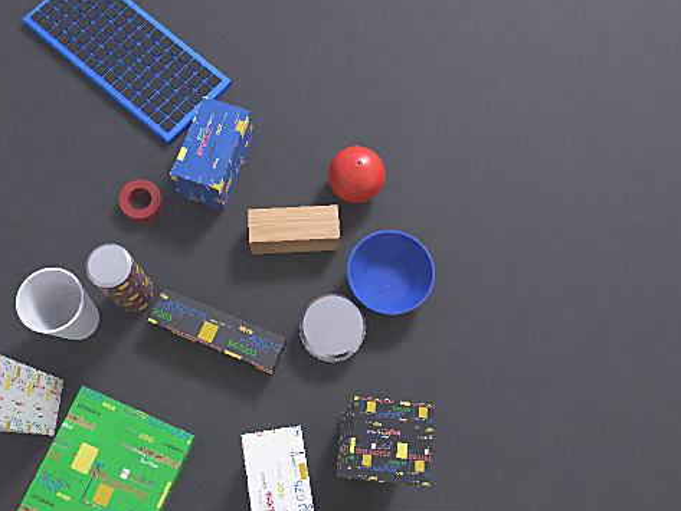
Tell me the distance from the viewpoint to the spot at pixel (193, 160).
89.2cm
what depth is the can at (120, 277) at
77.8cm
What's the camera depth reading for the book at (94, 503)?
80.2cm
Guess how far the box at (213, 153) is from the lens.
89.6cm
